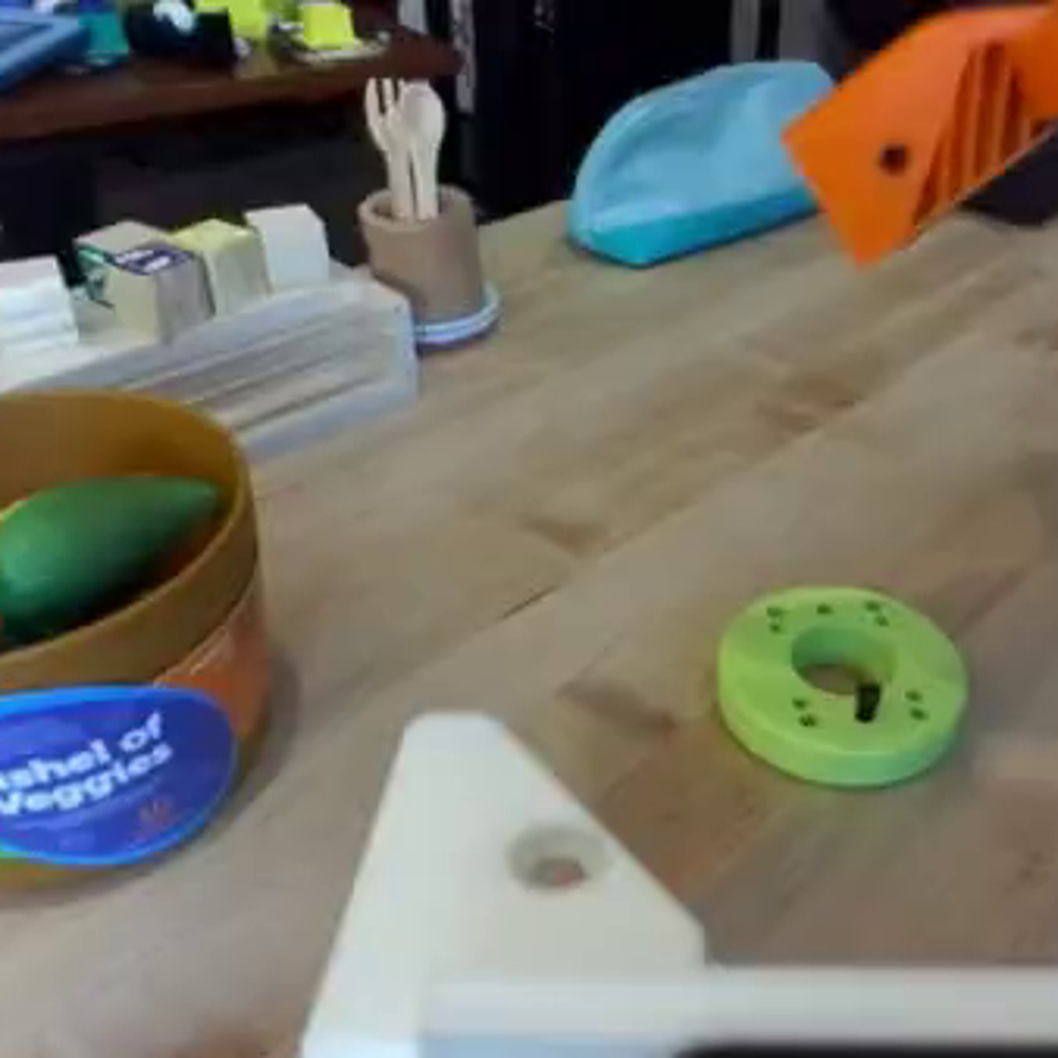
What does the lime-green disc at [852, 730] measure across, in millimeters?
87 millimeters.
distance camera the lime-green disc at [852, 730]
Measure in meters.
0.380 meters.
